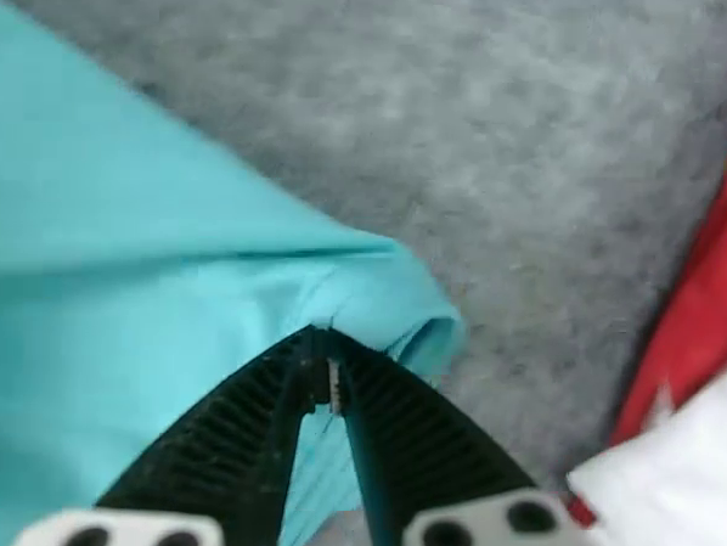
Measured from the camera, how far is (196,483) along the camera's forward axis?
0.279 ft

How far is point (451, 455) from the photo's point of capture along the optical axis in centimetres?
9.2

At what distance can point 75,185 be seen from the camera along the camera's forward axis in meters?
0.133

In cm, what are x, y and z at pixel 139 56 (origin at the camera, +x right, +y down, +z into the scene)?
(-5.1, -5.0, 12.7)

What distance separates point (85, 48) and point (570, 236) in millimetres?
128

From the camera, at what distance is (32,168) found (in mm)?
131

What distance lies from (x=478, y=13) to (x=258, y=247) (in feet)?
0.252

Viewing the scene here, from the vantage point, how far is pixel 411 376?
0.113 m

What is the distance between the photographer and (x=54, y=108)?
128 millimetres

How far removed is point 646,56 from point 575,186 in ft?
0.112

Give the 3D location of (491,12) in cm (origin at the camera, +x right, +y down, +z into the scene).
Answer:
(3.0, -6.0, 12.8)

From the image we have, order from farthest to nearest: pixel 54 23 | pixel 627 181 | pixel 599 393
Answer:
pixel 599 393 → pixel 627 181 → pixel 54 23

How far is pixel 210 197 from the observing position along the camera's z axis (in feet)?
0.449

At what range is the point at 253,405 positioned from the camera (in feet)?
0.335

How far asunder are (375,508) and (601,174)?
0.102m

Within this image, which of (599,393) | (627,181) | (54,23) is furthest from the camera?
(599,393)

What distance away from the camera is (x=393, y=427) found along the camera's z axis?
0.325 feet

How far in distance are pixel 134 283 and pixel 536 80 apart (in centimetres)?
11.3

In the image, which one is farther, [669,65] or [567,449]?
[567,449]

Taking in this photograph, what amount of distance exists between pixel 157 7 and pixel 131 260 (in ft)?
0.197

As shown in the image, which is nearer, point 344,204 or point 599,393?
point 344,204

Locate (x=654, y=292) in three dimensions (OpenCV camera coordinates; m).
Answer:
(0.082, 0.005, 0.156)

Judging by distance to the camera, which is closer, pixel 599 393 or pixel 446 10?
pixel 446 10
